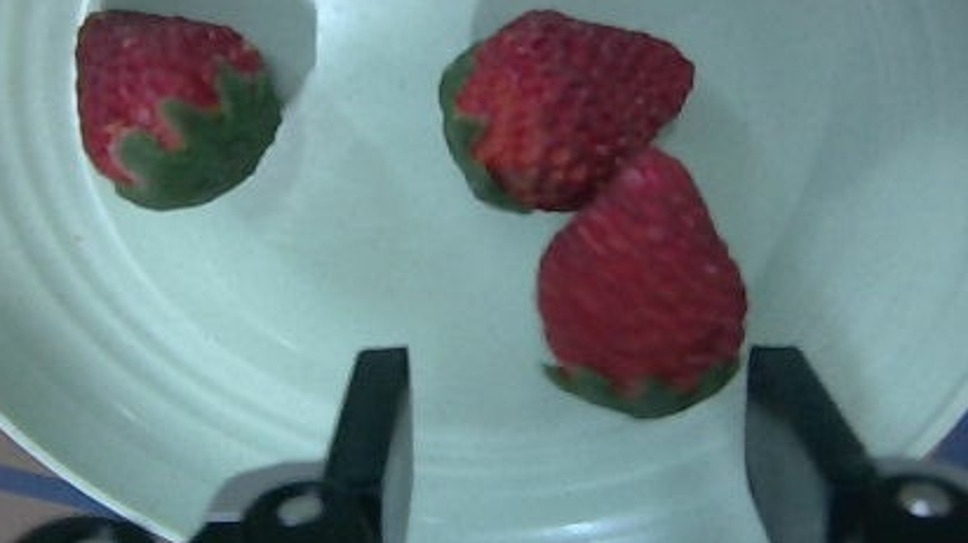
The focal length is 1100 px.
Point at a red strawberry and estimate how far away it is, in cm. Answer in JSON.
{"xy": [179, 106], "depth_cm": 16.6}
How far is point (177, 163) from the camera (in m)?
0.168
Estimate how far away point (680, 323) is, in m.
0.167
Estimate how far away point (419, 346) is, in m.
0.219
